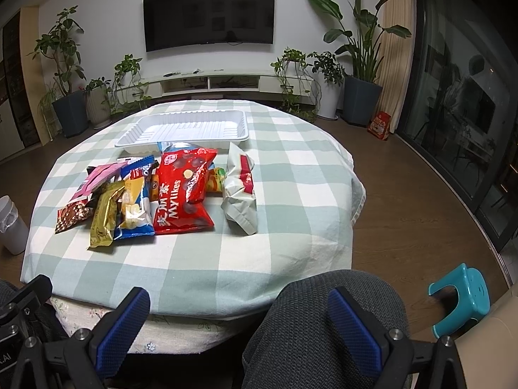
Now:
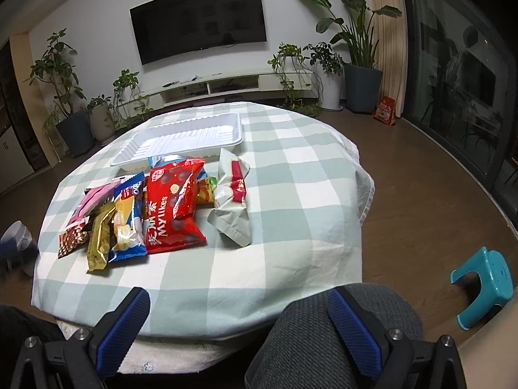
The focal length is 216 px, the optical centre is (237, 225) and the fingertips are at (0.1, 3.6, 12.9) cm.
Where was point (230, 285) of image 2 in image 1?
[238, 269]
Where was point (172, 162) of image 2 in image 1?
[184, 149]
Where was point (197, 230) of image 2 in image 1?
[207, 215]
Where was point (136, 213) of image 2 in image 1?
[145, 193]
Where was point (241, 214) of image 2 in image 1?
[251, 204]
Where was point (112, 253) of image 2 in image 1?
[118, 231]
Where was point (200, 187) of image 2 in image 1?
[210, 176]
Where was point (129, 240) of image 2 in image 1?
[137, 219]
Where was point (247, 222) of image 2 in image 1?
[255, 212]
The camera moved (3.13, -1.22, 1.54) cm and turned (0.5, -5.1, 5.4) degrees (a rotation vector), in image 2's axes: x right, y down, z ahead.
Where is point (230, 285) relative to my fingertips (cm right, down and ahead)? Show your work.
Match in image 1: (238, 269)
Lens distortion: small
With the camera's turn undone = (238, 269) rotated by (-0.5, 5.1, -5.4) degrees = (262, 270)
Disparity in x = 262 − 230 = 32 px
Pixels from centre = 262 − 237 = 25 px
Depth = (focal length × move right − pixels from centre × move ahead) ÷ disparity = (216 × 3.13 − 25 × 1.54) ÷ 32 = (676.08 − 38.5) ÷ 32 = 637.58 ÷ 32 = 19.9 cm
Right of the camera ≈ -0.7 cm
Down from the camera ≈ 5.7 cm
From the fingertips = (right, down, depth) − fingertips = (-0.7, 5.7, 19.9) − (0.1, 3.6, 12.9) = (-0.8, 2.1, 7.0) cm
Between the fingers? no
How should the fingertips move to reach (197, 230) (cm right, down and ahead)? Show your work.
Match in image 1: (207, 215)
Lens distortion: small
With the camera's turn undone = (207, 215) rotated by (-0.5, 5.1, -5.4) degrees = (226, 219)
Disparity in x = 226 − 197 = 29 px
Pixels from centre = 226 − 237 = -11 px
Depth = (focal length × move right − pixels from centre × move ahead) ÷ disparity = (216 × 3.13 − (-11) × 1.54) ÷ 29 = (676.08 − (-16.94)) ÷ 29 = 693.02 ÷ 29 = 23.9 cm
Right of the camera = (x − centre x) × depth ÷ focal length = (197 − 237) × 23.9 ÷ 216 = -4.4 cm
Down from the camera = (y − centre y) × depth ÷ focal length = (230 − 225) × 23.9 ÷ 216 = 0.6 cm
From the fingertips = (right, down, depth) − fingertips = (-4.4, 0.6, 23.9) − (0.1, 3.6, 12.9) = (-4.5, -3.0, 11.0) cm
Between the fingers? no
